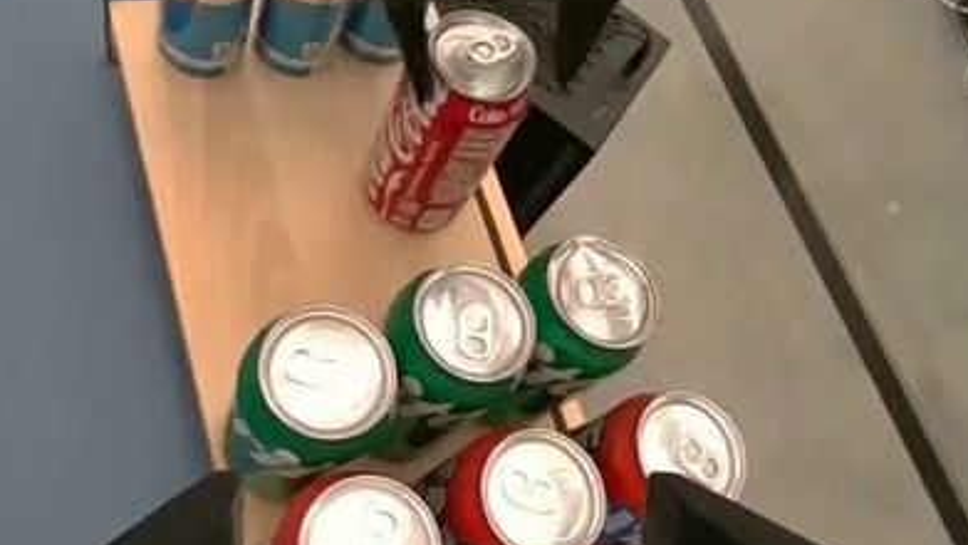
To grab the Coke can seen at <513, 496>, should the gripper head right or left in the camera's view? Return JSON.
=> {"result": "right"}
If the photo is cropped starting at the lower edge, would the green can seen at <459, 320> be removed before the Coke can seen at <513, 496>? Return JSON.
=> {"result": "no"}
